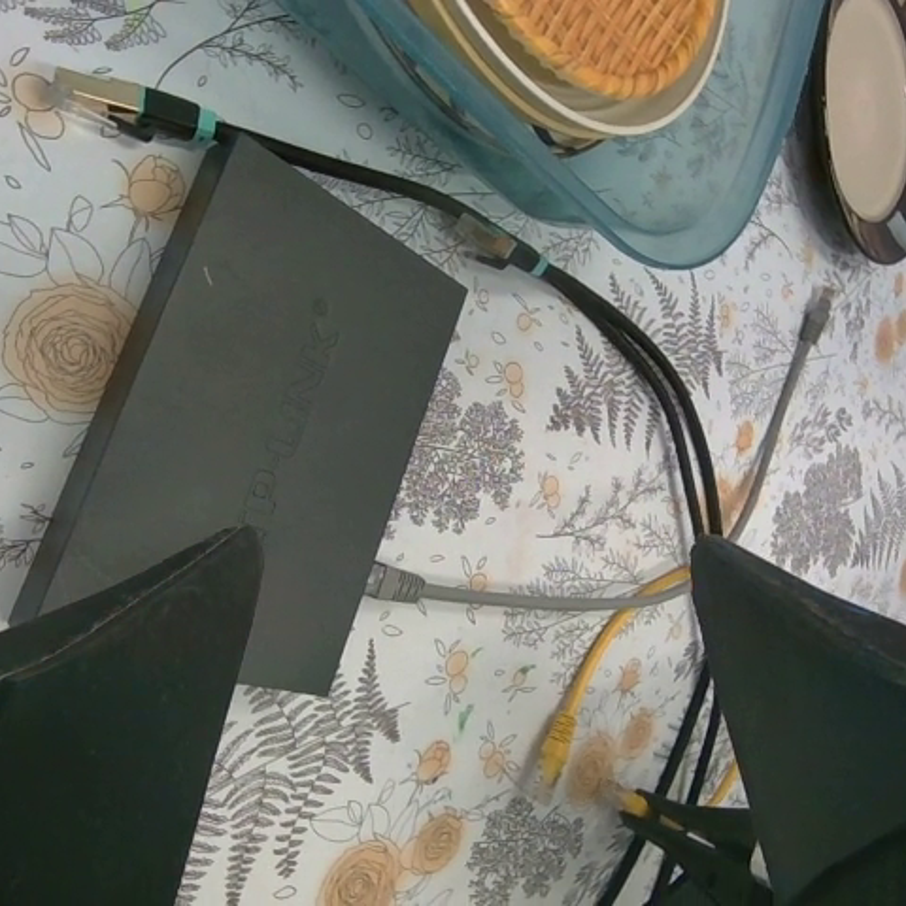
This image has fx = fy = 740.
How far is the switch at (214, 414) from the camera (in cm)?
24.0
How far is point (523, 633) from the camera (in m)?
0.356
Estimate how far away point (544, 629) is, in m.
0.366
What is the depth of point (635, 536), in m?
0.409
